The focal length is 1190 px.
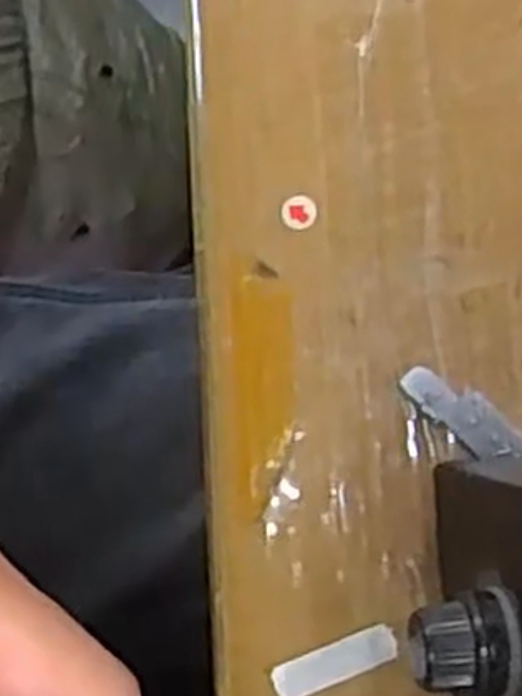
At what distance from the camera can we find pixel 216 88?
0.216m

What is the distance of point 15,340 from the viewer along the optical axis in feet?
1.369

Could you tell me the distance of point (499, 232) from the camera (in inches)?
8.11

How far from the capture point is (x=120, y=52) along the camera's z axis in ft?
2.867

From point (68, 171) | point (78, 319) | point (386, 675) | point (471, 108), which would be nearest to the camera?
point (386, 675)

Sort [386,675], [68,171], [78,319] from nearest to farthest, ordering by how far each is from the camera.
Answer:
[386,675] < [78,319] < [68,171]

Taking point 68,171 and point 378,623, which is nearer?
point 378,623

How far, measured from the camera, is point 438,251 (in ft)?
0.674

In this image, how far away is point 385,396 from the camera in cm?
20.1

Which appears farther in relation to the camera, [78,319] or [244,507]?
[78,319]

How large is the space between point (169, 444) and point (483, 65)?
223mm

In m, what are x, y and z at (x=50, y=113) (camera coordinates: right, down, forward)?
(-0.141, -0.156, 0.813)

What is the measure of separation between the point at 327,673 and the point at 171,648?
0.243 meters

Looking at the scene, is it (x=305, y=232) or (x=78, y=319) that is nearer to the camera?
(x=305, y=232)

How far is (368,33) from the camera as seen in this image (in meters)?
0.215

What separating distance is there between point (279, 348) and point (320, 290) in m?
0.012

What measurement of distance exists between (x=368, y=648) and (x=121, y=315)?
24.5cm

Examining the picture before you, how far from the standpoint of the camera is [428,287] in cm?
20.4

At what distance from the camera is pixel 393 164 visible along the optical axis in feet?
0.688

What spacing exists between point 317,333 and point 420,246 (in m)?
0.024

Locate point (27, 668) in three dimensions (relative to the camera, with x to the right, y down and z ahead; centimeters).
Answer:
(-3.6, 5.0, 18.3)

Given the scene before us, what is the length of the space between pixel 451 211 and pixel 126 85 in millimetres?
692

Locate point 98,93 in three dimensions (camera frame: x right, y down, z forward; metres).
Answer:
(-0.113, -0.177, 0.846)
